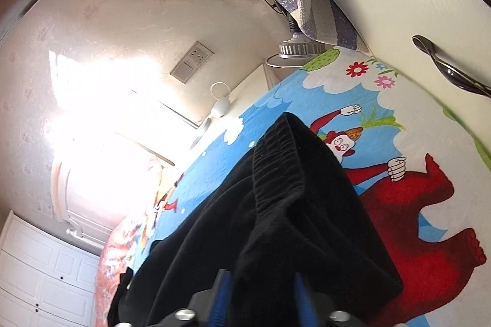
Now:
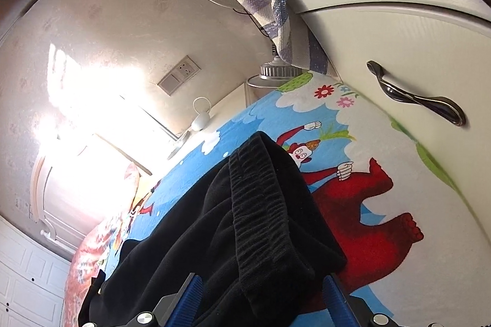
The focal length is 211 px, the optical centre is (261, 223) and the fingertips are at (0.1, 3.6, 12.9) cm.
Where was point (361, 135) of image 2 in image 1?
[410, 123]
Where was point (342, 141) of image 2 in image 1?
[389, 131]
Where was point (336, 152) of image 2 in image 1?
[384, 144]
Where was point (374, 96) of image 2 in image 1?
[419, 76]
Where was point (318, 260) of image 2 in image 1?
[363, 279]
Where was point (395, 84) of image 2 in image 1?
[456, 66]
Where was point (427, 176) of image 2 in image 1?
out of view
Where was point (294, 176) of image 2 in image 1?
[333, 170]
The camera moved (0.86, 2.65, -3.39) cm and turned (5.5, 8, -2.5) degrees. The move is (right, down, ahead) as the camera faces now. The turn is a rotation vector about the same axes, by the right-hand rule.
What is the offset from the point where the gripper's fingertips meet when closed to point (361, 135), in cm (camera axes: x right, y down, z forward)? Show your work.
Match in image 1: (410, 123)
Lens distortion: too large to triangulate
Estimated depth: about 20.0 cm
Right of the camera: about 11.1 cm
Down from the camera: about -9.8 cm
Offset = (right, down, depth) - fingertips = (11.1, -9.8, 20.0) - (0.1, 3.6, 12.9) = (11.0, -13.4, 7.1) cm
If I closed now, would that point be between the fingertips? no
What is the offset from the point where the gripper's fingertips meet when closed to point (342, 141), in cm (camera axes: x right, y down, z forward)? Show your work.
Match in image 1: (389, 131)
Lens distortion: too large to triangulate
Estimated depth: about 21.2 cm
Right of the camera: about 9.1 cm
Down from the camera: about -9.2 cm
Offset = (right, down, depth) - fingertips = (9.1, -9.2, 21.2) - (0.1, 3.6, 12.9) = (9.0, -12.8, 8.3) cm
If I closed now, would that point be between the fingertips? no
